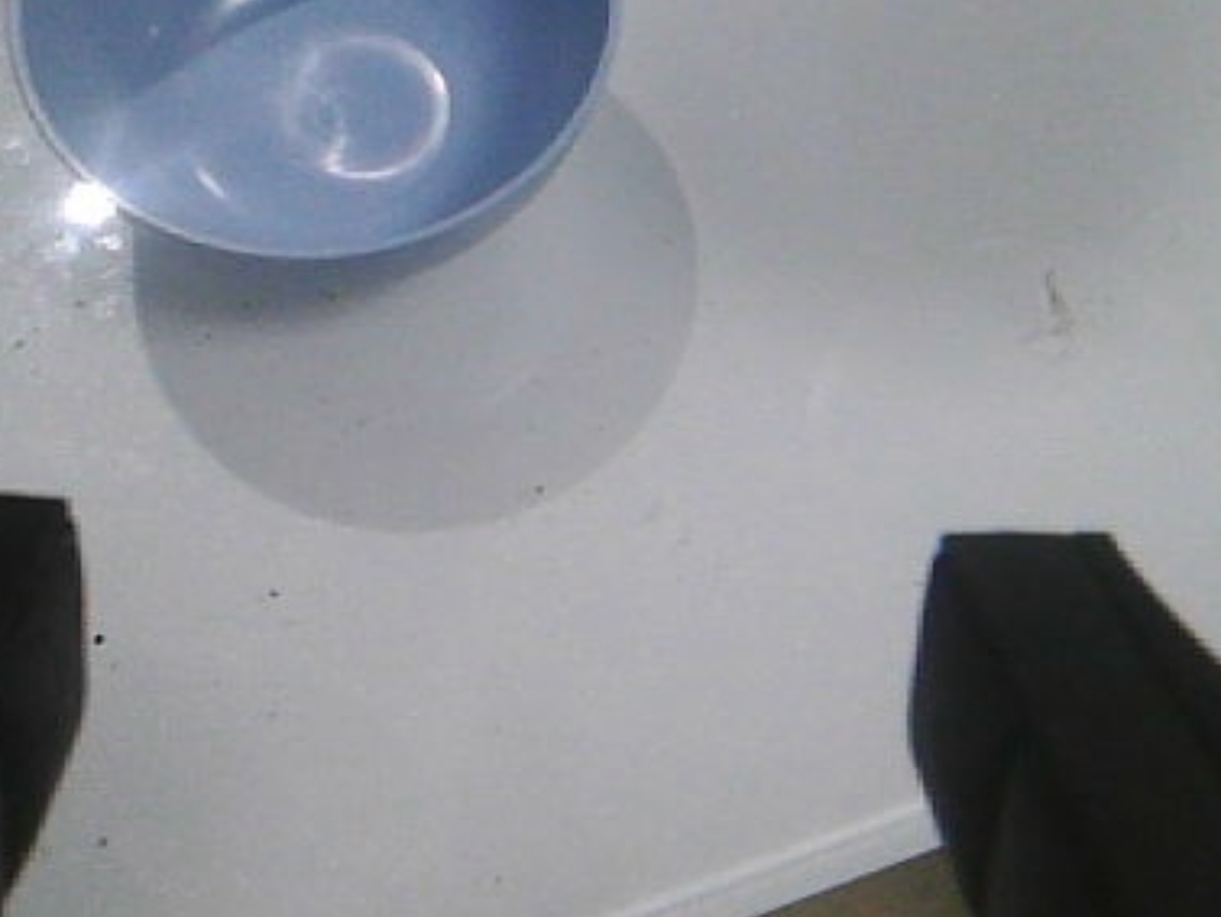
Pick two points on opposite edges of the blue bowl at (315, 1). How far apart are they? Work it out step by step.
Actual size ≈ 13.3 cm
Edge pixels: (14, 9), (613, 9)
Size in pixels = 613 − 14 = 599 px
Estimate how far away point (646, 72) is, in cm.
41.2
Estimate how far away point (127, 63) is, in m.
0.387
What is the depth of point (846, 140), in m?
0.402
